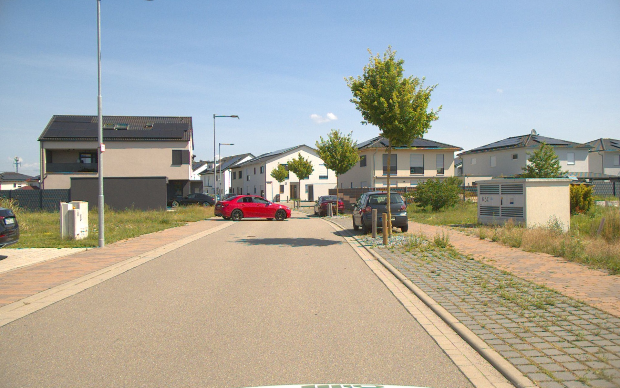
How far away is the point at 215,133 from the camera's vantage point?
34660mm

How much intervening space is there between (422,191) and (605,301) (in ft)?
90.7

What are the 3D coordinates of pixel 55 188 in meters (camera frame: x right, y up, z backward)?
(-24.47, 0.23, -49.14)

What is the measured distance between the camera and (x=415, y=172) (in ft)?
192

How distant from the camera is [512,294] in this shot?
23.7 ft

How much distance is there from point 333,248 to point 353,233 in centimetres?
522

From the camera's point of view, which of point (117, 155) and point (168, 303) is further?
point (117, 155)

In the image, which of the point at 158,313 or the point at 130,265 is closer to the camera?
the point at 158,313

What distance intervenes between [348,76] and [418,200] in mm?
19754

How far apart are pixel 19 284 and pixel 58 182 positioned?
149 ft

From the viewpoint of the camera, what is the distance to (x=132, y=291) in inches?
311

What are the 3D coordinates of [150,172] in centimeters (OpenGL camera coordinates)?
(-1601, 168, -5082)

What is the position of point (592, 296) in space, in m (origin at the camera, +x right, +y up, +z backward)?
(3.76, -1.36, -7.07)

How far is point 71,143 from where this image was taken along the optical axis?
49420 millimetres

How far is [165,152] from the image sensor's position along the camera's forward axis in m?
51.1

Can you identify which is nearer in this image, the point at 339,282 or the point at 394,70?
the point at 339,282

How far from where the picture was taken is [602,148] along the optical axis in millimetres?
64641

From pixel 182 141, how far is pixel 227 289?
45011 mm

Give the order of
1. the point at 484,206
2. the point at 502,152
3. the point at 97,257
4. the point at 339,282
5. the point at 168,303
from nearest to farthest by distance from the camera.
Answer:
the point at 168,303 → the point at 339,282 → the point at 97,257 → the point at 484,206 → the point at 502,152

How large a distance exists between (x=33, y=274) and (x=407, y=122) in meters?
10.7

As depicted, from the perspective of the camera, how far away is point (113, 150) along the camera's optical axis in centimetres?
5017

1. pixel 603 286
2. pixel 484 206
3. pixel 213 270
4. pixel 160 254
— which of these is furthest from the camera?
pixel 484 206

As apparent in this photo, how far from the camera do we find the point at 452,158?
58.0 meters
